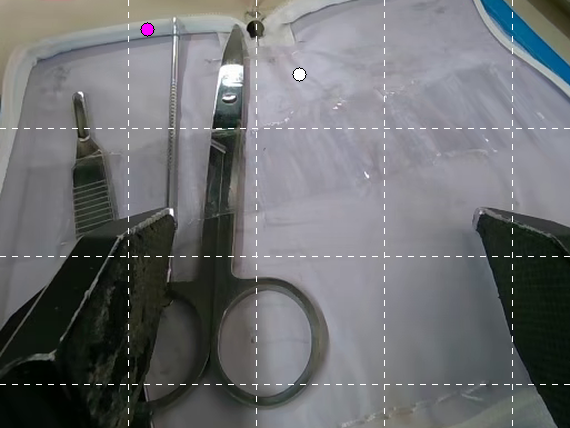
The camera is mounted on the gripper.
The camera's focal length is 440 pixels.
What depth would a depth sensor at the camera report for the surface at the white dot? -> about 0.138 m
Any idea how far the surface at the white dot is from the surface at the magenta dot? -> about 0.061 m
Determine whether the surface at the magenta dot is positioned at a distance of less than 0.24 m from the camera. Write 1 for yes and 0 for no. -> 1
